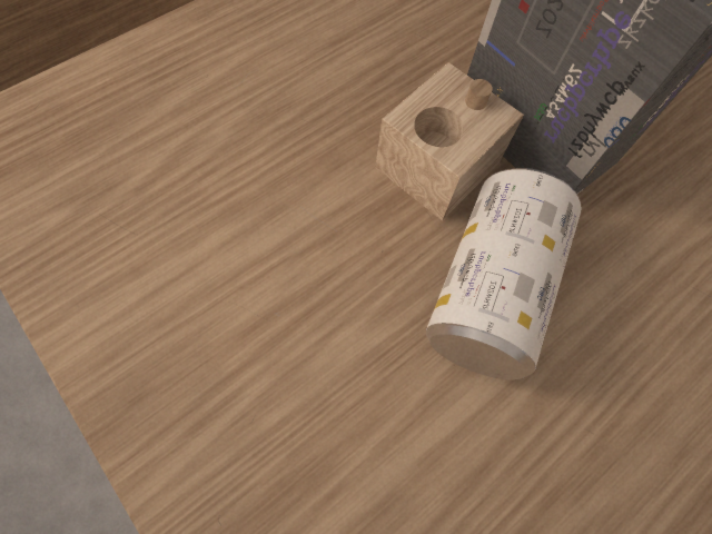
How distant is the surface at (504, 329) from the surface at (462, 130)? 14.3 cm
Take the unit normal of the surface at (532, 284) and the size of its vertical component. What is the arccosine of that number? 20 deg
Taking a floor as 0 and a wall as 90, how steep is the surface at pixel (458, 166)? 1 deg
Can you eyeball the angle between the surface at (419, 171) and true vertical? 0 deg
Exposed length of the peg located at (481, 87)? 1.3 cm
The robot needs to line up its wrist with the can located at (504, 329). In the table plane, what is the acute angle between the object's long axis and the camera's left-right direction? 67 deg
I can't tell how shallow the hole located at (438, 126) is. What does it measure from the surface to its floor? 2.6 cm
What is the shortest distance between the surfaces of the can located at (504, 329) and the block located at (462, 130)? 0.9 cm
